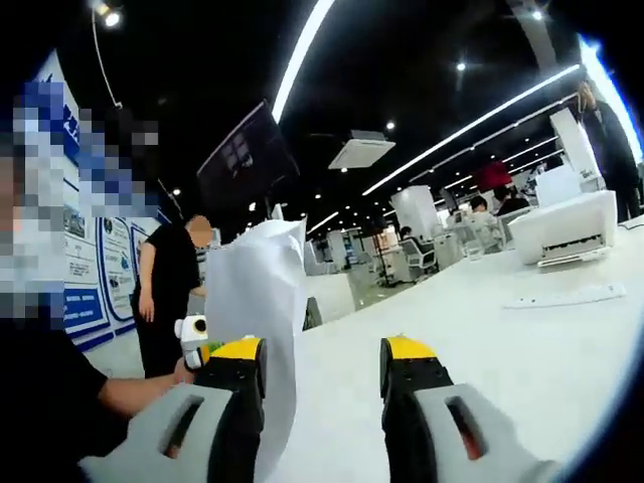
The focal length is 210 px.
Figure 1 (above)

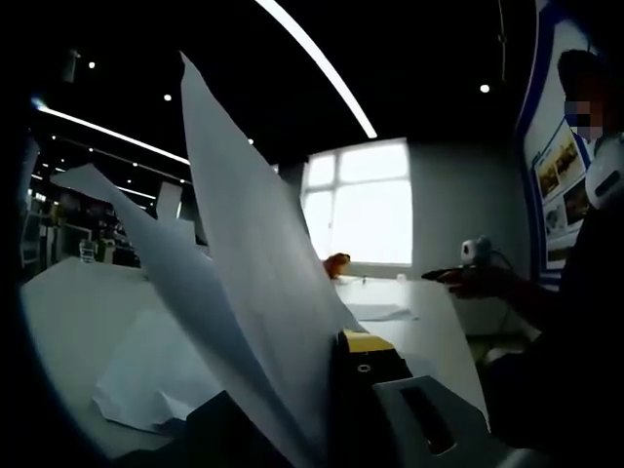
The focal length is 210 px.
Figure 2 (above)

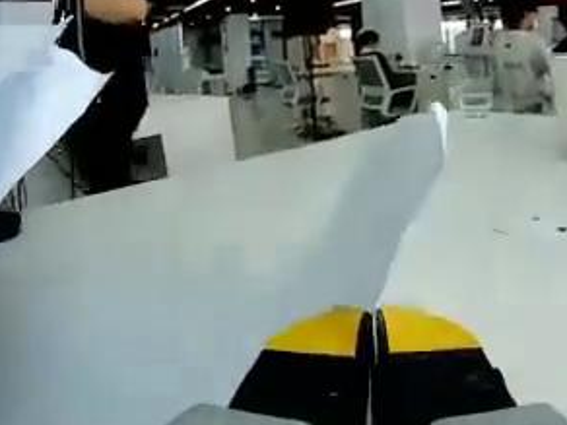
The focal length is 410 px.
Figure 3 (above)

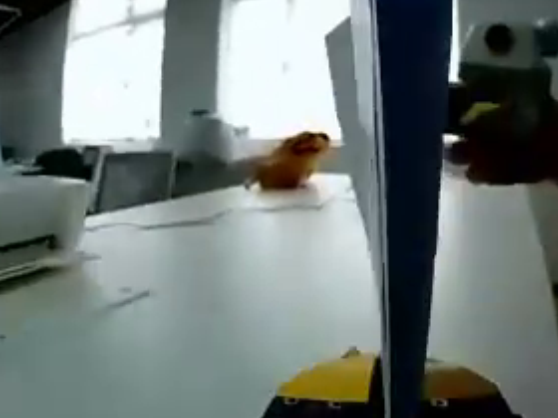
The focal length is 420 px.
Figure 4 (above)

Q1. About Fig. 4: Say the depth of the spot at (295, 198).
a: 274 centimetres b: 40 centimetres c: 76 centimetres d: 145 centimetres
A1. d

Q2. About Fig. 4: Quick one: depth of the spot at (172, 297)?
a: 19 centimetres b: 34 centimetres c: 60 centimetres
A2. c

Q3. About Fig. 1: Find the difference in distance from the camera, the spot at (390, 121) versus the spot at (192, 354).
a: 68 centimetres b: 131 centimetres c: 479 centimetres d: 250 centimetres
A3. d

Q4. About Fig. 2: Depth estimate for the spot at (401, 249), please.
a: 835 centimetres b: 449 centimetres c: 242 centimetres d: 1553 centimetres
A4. c

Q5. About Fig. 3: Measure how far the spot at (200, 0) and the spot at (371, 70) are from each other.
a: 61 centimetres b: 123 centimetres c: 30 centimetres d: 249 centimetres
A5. d

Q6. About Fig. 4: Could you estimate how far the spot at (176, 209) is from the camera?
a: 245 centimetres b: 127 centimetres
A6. b

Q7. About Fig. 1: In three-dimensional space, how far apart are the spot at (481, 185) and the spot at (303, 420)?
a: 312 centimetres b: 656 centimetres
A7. a

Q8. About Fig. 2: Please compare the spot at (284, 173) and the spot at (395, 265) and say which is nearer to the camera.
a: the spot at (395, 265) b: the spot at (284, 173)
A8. a

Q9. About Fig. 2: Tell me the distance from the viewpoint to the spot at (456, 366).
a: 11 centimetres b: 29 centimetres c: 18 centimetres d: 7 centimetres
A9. c

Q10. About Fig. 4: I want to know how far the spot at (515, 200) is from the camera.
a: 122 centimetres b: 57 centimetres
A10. a

